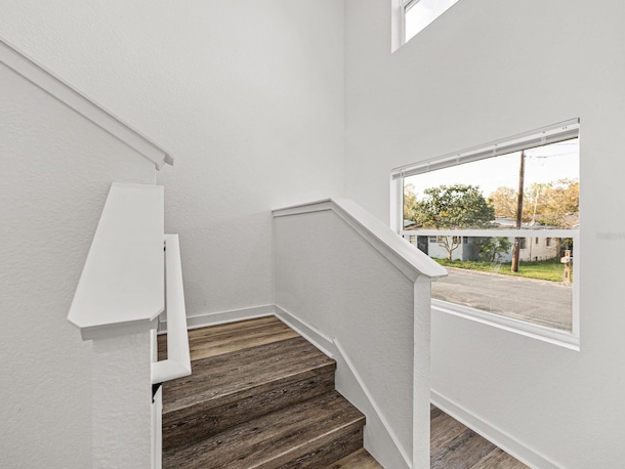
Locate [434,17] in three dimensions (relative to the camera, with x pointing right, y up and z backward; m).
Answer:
(0.91, 1.62, -2.10)

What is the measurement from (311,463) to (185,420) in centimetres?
59

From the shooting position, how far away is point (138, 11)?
6.43ft

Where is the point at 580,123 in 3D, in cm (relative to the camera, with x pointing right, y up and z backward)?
(129, 54, -137)

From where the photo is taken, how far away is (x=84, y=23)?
1809mm

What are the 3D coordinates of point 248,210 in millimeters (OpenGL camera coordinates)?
(-545, 203, -2334)

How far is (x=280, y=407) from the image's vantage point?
144 centimetres

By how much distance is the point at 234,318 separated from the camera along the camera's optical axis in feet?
7.43

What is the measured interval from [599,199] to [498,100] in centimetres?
75

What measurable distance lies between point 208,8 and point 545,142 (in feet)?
8.31

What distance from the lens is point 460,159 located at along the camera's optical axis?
190cm

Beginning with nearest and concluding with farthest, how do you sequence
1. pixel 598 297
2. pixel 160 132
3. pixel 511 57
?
pixel 598 297, pixel 511 57, pixel 160 132

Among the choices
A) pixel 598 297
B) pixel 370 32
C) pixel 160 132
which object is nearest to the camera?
pixel 598 297

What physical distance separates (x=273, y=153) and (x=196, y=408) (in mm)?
1934

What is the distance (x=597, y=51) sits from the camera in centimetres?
131

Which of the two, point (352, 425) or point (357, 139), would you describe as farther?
point (357, 139)

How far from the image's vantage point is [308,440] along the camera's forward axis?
4.05 feet

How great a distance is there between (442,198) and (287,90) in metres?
1.64

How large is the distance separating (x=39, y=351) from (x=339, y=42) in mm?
3225

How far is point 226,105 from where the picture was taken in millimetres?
2248

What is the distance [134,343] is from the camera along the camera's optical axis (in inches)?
19.5

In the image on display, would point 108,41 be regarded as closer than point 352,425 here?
No

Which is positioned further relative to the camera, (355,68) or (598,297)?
(355,68)
